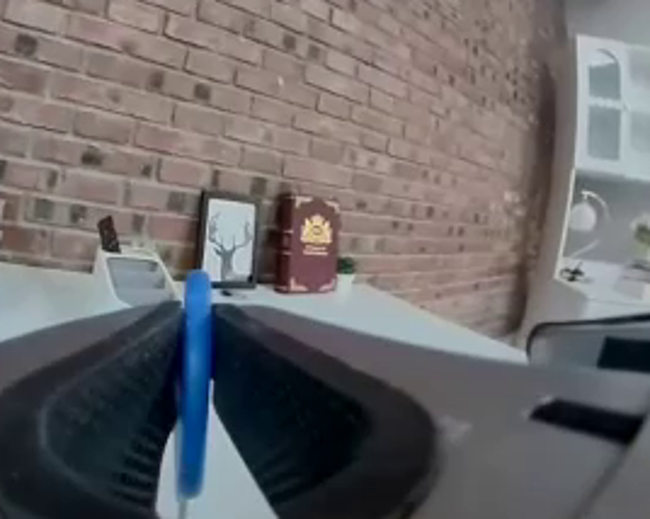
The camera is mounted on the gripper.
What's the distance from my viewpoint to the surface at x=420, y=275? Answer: Its depth is about 142.0 cm.
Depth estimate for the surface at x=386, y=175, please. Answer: Around 114.2 cm.
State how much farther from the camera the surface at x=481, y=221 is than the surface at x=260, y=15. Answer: Around 97.6 cm deeper.
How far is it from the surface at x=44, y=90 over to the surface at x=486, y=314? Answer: ~207.3 cm
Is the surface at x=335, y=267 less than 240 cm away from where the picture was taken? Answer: yes
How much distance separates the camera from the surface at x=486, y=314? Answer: It's 198.5 cm away.
